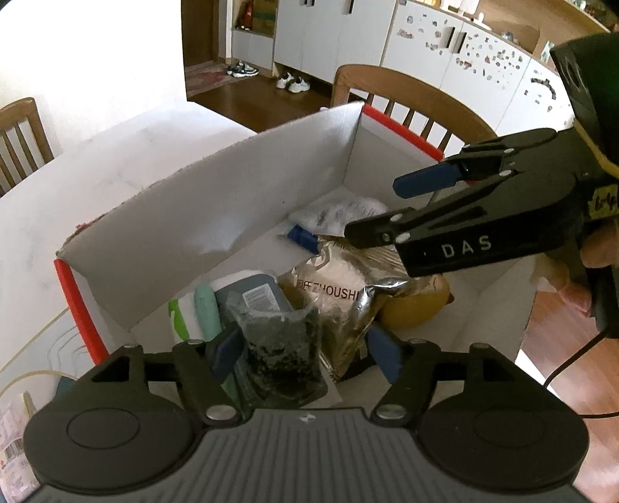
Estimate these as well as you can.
Identify the one closer to the camera: the white label located at (255, 293) or the white table located at (96, 166). Reply in plain English.
I'd say the white label.

In this picture, how far from the camera is the surface at (420, 362) (metres)? Reply in plain English.
It's 0.082 metres away.

Report the depth value at the mint-green tube located at (205, 310). (Unit: metres) Reply in plain English.
Around 0.174 metres.

